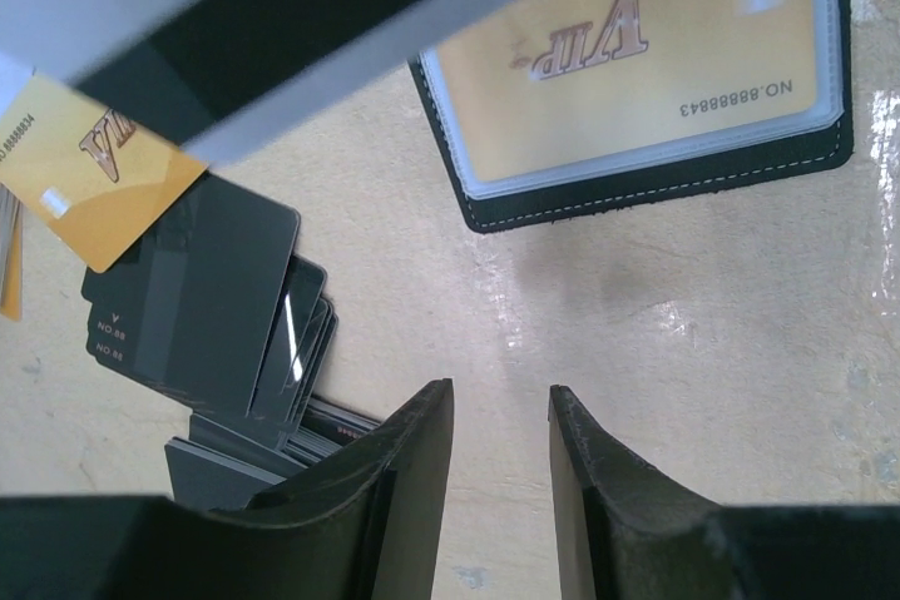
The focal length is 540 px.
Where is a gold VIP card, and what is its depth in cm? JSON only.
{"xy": [588, 88], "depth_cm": 13.1}
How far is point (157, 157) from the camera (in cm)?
17.7
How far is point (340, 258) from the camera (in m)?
0.18
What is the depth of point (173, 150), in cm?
17.5
